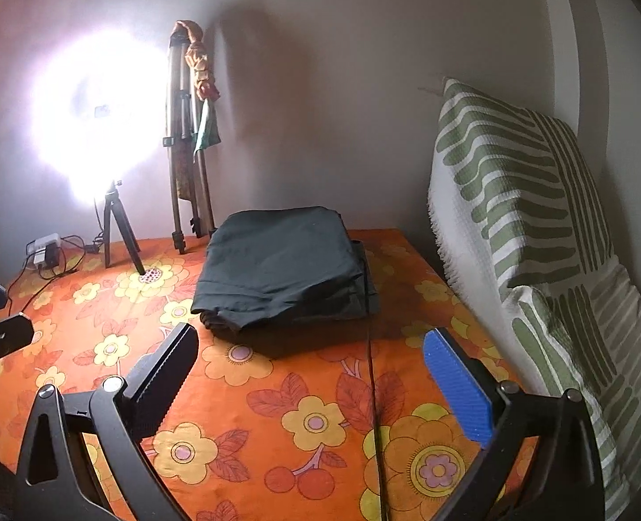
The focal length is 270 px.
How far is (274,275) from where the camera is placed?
0.398m

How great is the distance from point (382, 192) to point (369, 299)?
0.980 ft

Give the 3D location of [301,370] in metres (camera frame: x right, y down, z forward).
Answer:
(-0.023, 0.145, 0.339)

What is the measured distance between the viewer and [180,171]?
1.676ft

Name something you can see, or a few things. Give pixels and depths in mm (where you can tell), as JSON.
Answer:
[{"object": "thin dark cable", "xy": [372, 391]}, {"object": "striped pillow", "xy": [529, 236], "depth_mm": 362}]

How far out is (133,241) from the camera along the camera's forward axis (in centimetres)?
48.1

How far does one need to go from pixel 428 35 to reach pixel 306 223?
0.528 m

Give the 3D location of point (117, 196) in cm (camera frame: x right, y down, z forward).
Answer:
(-42.3, -13.1, 44.4)

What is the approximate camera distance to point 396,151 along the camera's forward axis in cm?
57.2

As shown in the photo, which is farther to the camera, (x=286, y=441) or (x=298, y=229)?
(x=298, y=229)

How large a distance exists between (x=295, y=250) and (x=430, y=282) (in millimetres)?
281

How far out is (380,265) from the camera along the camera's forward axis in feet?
1.889

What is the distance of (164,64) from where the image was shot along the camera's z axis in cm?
39.0

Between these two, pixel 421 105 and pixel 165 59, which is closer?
pixel 165 59

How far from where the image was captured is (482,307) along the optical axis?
432 mm

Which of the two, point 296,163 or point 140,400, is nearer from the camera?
point 140,400

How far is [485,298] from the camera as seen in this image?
1.397 ft

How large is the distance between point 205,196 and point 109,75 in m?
0.386
